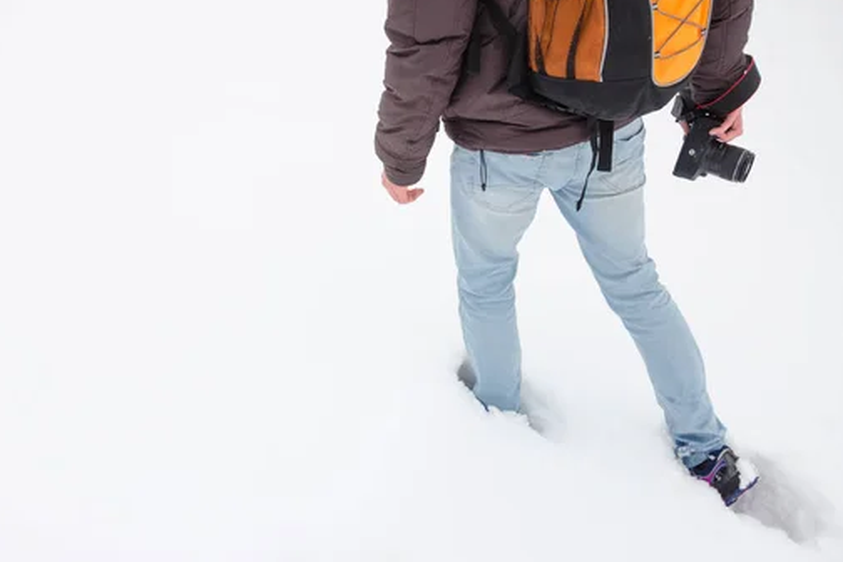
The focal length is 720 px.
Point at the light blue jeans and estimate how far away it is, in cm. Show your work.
Pixel: (609, 258)
Edges: (459, 148), (716, 449)
Size in pixels = √((716 - 459)² + (449 - 148)²) = 396 px
True size ≈ 74.1 cm
Depth = focal length × true size / size in pixels = 720 × 74.1 / 396 = 134.7 cm
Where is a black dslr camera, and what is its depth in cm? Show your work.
Pixel: (708, 148)
Edges: (674, 104), (738, 181)
Size in pixels = √((738 - 674)² + (181 - 104)²) = 100 px
True size ≈ 18.4 cm
Depth = focal length × true size / size in pixels = 720 × 18.4 / 100 = 132.5 cm
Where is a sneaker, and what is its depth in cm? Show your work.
Pixel: (726, 474)
Edges: (699, 464), (753, 485)
Size in pixels = √((753 - 699)² + (485 - 464)²) = 58 px
True size ≈ 11.6 cm
Depth = focal length × true size / size in pixels = 720 × 11.6 / 58 = 144.0 cm
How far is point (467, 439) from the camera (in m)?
1.517
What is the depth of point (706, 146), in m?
1.326
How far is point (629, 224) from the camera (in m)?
1.285
